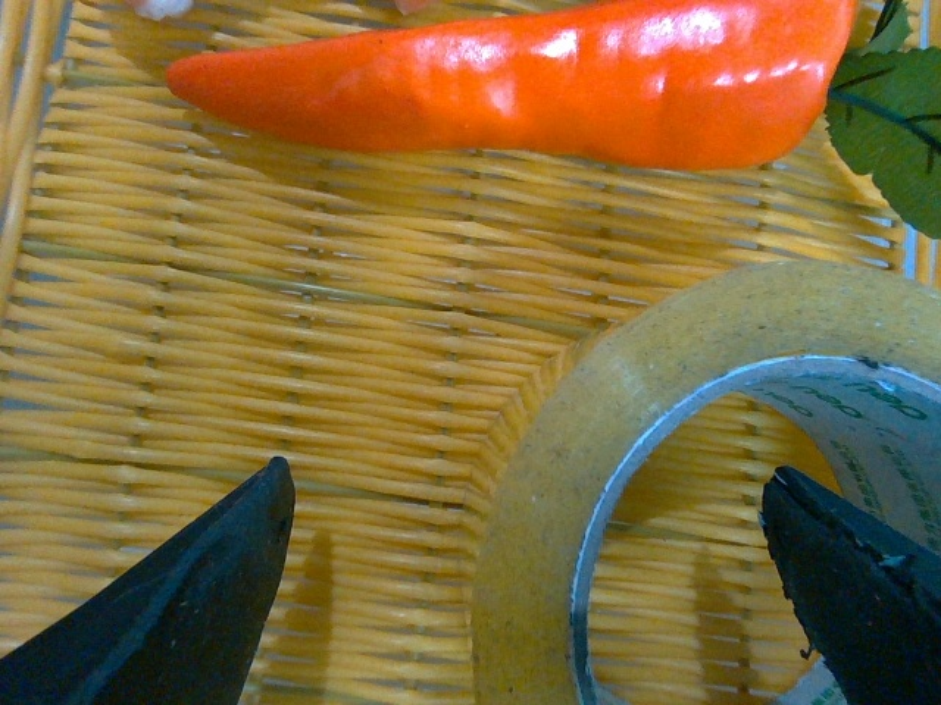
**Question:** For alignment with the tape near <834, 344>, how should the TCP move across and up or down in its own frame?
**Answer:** Roughly 1.8 in right and 1.1 in up.

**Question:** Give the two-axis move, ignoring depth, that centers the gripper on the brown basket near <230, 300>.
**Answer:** It needs 2.5 in left and 0.6 in up.

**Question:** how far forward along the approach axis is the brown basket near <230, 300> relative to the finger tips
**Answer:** Something like 1.8 in.

